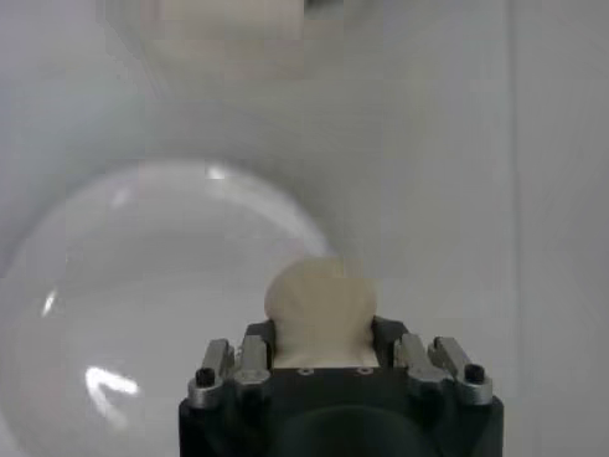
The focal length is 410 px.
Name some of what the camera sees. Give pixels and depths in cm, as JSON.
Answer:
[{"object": "white plate", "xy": [155, 298], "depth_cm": 38.5}]

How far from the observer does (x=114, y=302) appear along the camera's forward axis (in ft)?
1.232

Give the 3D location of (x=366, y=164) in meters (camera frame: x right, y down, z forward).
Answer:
(0.068, -0.069, 0.448)

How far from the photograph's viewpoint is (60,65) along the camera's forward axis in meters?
0.384

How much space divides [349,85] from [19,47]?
320mm

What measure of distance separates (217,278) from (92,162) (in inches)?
6.31

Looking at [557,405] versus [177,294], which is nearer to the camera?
[177,294]

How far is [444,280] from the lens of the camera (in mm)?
461

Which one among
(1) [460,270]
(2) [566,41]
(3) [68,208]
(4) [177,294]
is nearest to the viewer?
(3) [68,208]

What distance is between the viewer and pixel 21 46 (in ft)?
1.238

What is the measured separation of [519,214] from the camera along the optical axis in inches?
19.09

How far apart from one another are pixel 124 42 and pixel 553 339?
1.889ft

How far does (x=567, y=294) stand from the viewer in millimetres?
494

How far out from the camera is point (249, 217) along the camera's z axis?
1.313 feet

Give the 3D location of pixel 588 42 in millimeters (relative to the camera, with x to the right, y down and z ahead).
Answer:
(366, -238, 523)

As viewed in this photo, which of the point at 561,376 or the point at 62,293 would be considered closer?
the point at 62,293

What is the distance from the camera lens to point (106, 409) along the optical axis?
1.209 feet

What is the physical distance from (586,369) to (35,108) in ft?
2.197
